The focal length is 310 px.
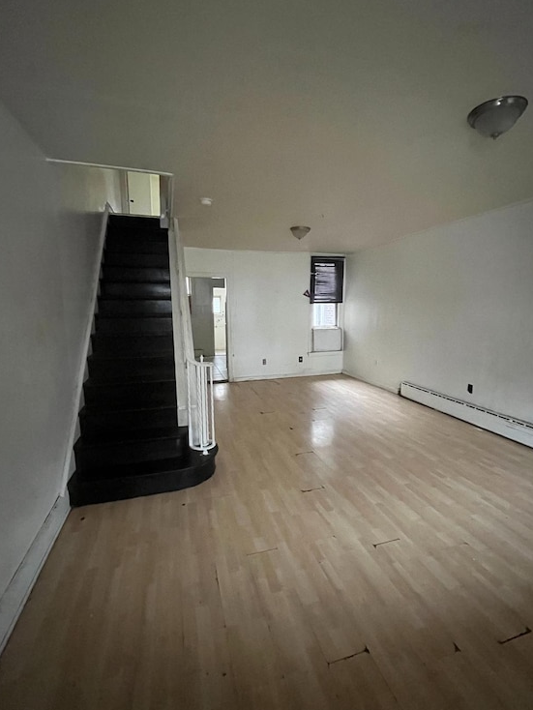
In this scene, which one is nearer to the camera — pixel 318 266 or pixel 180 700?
pixel 180 700

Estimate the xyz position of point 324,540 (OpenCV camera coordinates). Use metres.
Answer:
(0.36, 1.13, 1.87)

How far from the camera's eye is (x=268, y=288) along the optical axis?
231 inches

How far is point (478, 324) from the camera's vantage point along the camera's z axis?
11.7ft

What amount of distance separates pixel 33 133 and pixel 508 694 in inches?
136

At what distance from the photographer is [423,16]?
1057 millimetres

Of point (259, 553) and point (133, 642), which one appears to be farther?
point (259, 553)

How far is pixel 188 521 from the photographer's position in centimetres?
208

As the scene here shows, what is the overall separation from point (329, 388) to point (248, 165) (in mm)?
3897

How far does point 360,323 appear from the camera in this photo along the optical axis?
591 centimetres

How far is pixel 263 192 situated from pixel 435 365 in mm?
3206

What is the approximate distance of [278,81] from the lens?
1.41m

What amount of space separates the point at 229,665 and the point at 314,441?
2.19 meters

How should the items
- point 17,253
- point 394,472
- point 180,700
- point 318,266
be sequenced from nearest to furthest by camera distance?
point 180,700 → point 17,253 → point 394,472 → point 318,266

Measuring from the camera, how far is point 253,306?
19.1 ft

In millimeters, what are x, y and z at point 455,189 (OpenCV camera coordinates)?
(1690, -1479, 2690)

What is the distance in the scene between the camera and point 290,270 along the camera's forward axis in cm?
593

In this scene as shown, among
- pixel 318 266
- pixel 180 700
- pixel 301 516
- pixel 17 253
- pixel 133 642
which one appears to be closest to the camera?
pixel 180 700

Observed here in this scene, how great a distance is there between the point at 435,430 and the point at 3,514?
376 cm

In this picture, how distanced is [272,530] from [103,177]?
14.3 feet

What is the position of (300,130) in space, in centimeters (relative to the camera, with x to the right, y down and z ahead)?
(20, -130, 179)

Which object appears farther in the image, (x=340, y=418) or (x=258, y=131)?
(x=340, y=418)

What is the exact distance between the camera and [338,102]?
1528mm
